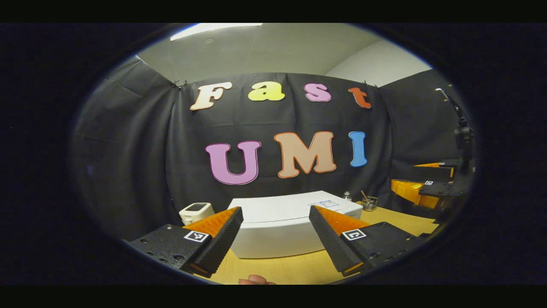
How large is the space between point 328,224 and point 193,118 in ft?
2.42

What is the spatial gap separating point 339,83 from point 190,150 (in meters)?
0.95

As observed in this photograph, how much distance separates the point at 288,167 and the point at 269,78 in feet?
1.79

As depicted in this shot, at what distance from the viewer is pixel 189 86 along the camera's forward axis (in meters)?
0.59

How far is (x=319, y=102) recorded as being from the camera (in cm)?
62.9

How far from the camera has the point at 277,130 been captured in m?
0.61

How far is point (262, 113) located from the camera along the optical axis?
614mm

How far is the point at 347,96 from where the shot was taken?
0.65 metres

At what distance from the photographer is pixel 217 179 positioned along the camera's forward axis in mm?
591

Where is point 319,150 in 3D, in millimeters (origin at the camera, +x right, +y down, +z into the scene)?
(216, -34, 620)

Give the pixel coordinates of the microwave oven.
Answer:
(290, 226)

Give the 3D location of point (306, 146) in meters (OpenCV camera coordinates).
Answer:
(0.154, -0.053, 0.618)

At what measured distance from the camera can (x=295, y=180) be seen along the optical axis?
0.62 m

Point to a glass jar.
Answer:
(369, 202)

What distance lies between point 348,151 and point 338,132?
0.12 metres

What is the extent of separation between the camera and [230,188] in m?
0.60

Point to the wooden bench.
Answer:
(290,269)
